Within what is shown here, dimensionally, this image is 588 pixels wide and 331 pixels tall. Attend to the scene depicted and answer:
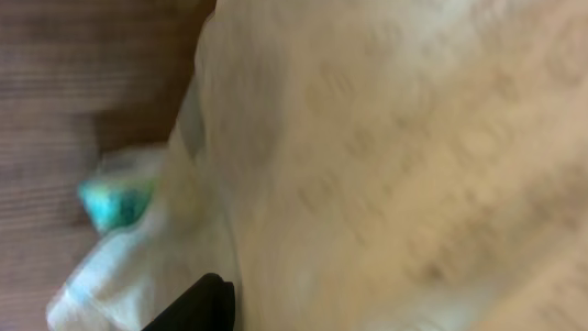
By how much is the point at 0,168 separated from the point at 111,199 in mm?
54

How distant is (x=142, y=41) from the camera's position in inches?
4.59

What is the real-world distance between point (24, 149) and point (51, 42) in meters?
0.04

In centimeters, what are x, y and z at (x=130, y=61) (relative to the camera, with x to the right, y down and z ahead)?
(-5.5, -3.5, 11.9)

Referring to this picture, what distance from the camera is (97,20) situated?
11.2 cm

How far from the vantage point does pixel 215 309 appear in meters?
0.08

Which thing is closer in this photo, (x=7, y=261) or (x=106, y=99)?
(x=106, y=99)

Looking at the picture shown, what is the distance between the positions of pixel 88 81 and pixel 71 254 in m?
0.08

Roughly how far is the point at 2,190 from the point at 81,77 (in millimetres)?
58

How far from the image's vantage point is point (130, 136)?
0.432ft

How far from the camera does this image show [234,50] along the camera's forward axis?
0.388 ft

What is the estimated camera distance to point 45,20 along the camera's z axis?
4.33 inches

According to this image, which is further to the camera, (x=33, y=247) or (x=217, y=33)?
(x=33, y=247)

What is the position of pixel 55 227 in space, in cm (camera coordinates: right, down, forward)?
(-9.8, 2.5, 14.6)

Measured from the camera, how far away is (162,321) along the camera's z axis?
66mm

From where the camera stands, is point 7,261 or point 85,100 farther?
point 7,261

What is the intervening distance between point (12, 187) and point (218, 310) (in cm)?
10.7

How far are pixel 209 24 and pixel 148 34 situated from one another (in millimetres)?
20

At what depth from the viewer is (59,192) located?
0.456ft

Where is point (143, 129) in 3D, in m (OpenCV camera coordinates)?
(-0.055, -0.013, 0.131)

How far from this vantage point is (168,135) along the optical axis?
0.437 ft
